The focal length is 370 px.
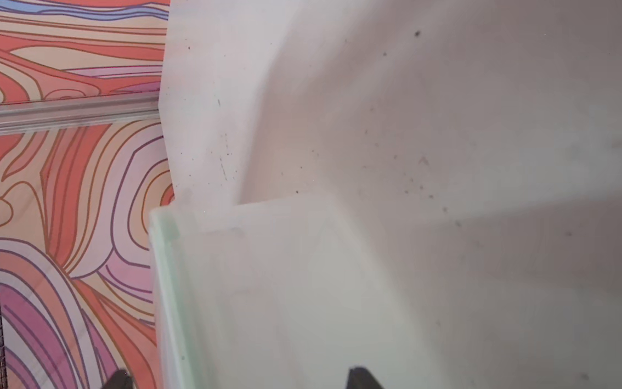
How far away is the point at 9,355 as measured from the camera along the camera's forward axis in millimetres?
466

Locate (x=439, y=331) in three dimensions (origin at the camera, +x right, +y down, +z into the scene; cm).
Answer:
(3.7, 3.9, 12.5)

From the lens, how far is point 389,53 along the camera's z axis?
0.120 meters

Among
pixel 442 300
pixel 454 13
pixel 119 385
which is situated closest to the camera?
pixel 119 385

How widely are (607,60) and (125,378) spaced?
0.115 meters

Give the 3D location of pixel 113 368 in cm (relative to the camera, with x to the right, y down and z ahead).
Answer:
(-30.2, 24.8, 52.4)

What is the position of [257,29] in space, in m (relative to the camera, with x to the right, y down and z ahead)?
(-0.031, -0.087, 0.203)

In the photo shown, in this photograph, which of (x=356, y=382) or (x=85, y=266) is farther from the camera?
(x=85, y=266)

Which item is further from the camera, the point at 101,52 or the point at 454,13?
the point at 101,52

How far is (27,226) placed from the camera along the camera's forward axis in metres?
0.509

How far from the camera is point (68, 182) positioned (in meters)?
0.548

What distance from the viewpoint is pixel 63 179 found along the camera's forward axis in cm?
54.5

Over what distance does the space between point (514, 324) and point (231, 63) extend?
21.5 cm

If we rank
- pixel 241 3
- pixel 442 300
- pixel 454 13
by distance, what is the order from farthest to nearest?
pixel 241 3
pixel 442 300
pixel 454 13

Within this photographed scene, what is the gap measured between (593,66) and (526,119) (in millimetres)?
14

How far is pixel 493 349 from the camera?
10.9 centimetres

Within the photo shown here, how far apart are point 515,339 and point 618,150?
0.156 feet

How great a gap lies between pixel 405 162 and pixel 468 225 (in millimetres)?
26

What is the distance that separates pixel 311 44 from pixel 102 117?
56.5 cm

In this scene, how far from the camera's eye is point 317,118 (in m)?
0.164

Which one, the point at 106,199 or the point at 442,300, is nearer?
the point at 442,300

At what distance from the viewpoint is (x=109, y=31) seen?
447mm

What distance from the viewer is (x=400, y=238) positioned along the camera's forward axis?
132mm
